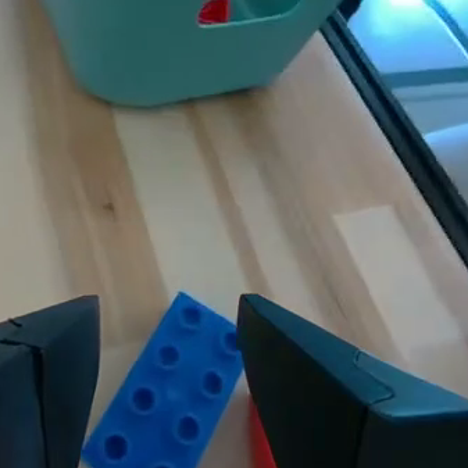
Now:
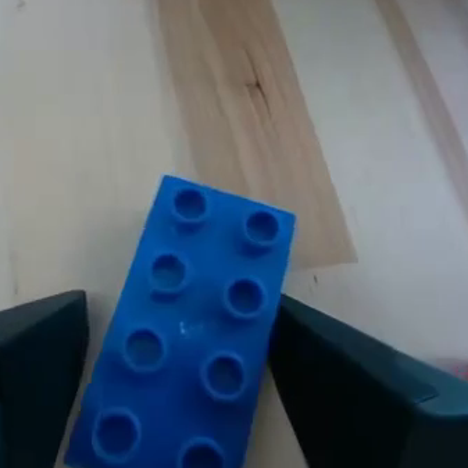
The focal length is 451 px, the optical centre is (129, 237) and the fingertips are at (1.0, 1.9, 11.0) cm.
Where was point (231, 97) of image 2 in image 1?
[91, 217]
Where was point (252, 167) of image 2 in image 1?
[105, 270]
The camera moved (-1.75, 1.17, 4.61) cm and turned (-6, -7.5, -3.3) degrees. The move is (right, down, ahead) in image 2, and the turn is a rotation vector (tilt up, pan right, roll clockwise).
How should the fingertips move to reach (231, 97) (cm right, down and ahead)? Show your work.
Match in image 1: (91, 217)
Lens distortion: small
With the camera's turn undone = (91, 217) rotated by (6, 7.5, 3.3) degrees = (153, 169)
Shift in x = 153 - 231 = -78 px
Pixels from centre = 153 - 129 = 24 px
Depth = (focal length * move right - pixels from centre * move ahead) / shift = (451 * (-1.75) - 24 * 4.61) / (-78) = (-789.25 - 110.64) / (-78) = -899.89 / (-78) = 11.5 cm
Right of the camera = (x - centre x) * depth / focal length = (231 - 129) * 11.5 / 451 = 2.6 cm
Down from the camera = (y - centre y) * depth / focal length = (97 - 237) * 11.5 / 451 = -3.6 cm
Offset = (right, down, depth) - fingertips = (2.6, -3.6, 11.5) - (1.0, 1.9, 11.0) = (1.6, -5.5, 0.5) cm
Between the fingers? no
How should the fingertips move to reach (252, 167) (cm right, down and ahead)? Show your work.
Match in image 1: (105, 270)
Lens distortion: small
With the camera's turn undone = (105, 270) rotated by (6, 7.5, 3.3) degrees = (164, 223)
Shift in x = 164 - 252 = -88 px
Pixels from centre = 164 - 129 = 35 px
Depth = (focal length * move right - pixels from centre * move ahead) / shift = (451 * (-1.75) - 35 * 4.61) / (-88) = (-789.25 - 161.35) / (-88) = -950.6 / (-88) = 10.8 cm
Right of the camera = (x - centre x) * depth / focal length = (252 - 129) * 10.8 / 451 = 2.9 cm
Down from the camera = (y - centre y) * depth / focal length = (167 - 237) * 10.8 / 451 = -1.7 cm
Offset = (right, down, depth) - fingertips = (2.9, -1.7, 10.8) - (1.0, 1.9, 11.0) = (1.9, -3.6, -0.2) cm
Between the fingers? no
